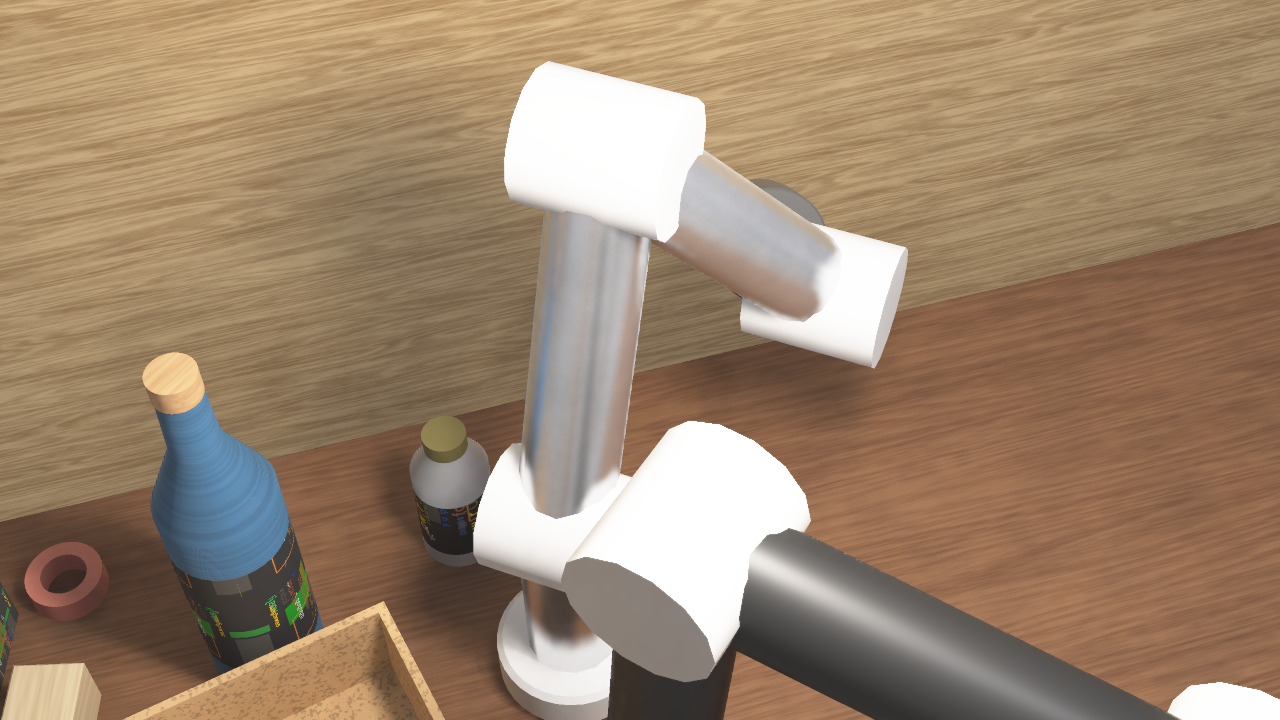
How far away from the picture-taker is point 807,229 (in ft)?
3.195

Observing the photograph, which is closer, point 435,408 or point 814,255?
point 814,255

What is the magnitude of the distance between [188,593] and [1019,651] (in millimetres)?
547

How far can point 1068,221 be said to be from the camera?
1.688 meters

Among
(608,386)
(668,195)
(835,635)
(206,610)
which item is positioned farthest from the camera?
(206,610)

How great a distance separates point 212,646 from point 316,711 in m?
0.084

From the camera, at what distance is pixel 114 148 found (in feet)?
4.198

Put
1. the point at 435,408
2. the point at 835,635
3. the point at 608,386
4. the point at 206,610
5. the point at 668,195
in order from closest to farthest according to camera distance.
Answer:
the point at 835,635 → the point at 668,195 → the point at 608,386 → the point at 206,610 → the point at 435,408

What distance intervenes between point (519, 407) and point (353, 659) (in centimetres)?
25.8

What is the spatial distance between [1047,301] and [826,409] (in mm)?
214

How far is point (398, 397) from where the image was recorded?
5.237 feet

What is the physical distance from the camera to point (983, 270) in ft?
5.606

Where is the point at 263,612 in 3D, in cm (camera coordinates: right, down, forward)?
(-23.5, 15.8, 103.9)

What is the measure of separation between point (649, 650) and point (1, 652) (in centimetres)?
60.1

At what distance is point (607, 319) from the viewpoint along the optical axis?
902 mm

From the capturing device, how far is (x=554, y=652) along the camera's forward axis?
1.070m

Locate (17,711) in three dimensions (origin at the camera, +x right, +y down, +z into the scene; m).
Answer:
(-0.398, 0.225, 1.063)

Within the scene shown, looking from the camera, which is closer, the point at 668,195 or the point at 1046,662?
the point at 1046,662

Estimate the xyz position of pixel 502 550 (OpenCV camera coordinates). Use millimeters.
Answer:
(-81, 113, 982)

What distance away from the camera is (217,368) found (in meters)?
1.495

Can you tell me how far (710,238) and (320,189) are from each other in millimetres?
551

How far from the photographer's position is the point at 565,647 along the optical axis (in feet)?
3.488

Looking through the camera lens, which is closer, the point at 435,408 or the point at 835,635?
the point at 835,635
